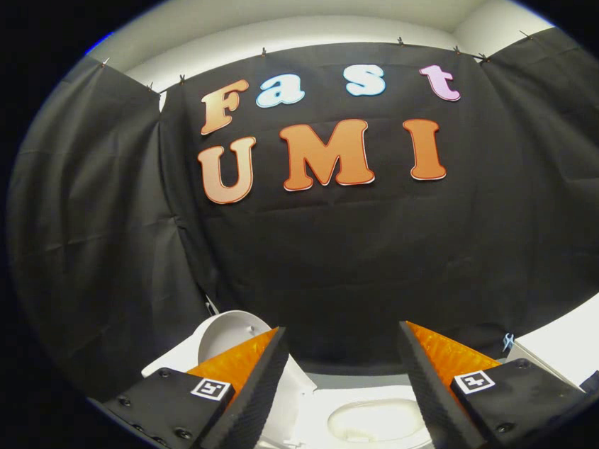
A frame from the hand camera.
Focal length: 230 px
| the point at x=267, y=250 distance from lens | 43.3 inches |
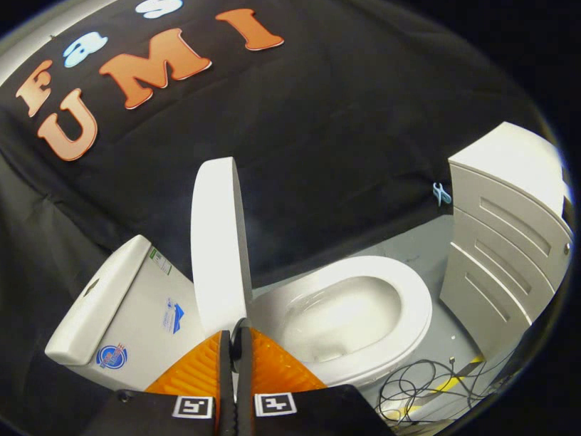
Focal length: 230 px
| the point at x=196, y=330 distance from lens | 16.9 inches |
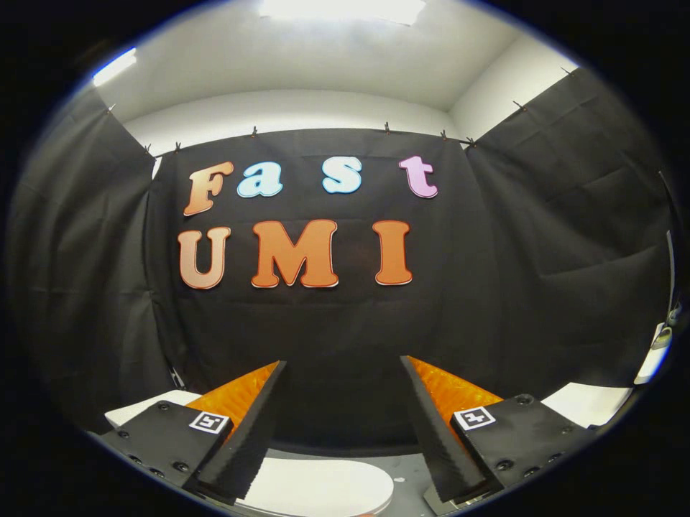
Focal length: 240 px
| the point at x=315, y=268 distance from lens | 40.6 inches |
